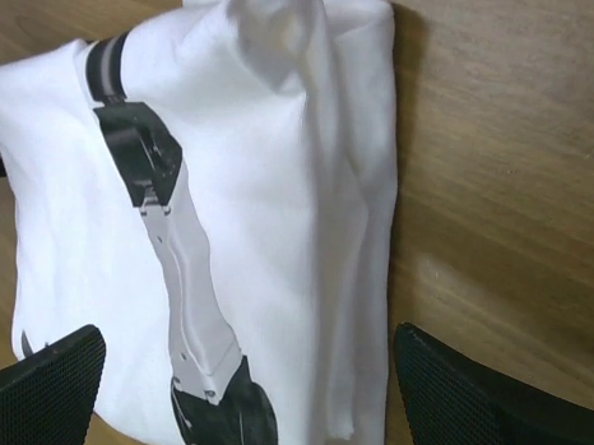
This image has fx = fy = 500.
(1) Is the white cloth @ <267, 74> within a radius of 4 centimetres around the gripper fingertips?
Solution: No
